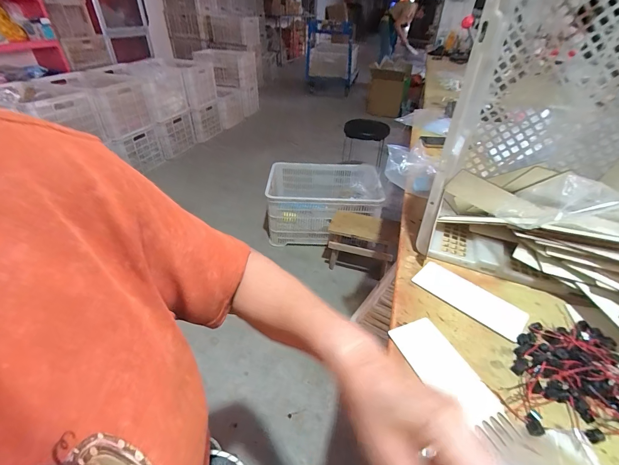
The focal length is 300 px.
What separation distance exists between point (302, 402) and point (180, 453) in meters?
0.885

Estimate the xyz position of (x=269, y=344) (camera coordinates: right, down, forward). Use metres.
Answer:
(-0.159, 0.448, 1.192)

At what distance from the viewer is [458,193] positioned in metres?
0.548

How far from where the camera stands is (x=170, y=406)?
243 mm

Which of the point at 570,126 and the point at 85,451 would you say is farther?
the point at 570,126

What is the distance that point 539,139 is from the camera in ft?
1.618

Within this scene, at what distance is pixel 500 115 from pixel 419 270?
0.979ft

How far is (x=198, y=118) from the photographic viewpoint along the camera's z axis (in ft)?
8.251

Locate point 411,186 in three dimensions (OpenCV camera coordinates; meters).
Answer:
(0.234, -0.105, 0.678)

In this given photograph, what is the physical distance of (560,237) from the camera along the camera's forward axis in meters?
0.460

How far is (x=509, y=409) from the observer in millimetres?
316

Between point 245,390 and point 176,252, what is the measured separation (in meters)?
0.945

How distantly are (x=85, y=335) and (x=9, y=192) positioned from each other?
0.299 ft

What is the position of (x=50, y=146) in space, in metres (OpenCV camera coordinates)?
(-0.155, -0.052, 0.178)

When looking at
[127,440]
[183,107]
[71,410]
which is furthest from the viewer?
[183,107]

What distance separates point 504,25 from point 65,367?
64.4 cm

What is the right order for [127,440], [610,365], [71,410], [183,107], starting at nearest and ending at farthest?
1. [71,410]
2. [127,440]
3. [610,365]
4. [183,107]

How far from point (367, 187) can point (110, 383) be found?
1.534m

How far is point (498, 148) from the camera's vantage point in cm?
52.7

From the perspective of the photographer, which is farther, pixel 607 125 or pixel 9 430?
pixel 607 125

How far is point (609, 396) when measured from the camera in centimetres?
32.1

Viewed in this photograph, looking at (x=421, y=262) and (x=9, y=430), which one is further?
(x=421, y=262)

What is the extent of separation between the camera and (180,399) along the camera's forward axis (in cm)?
25.5
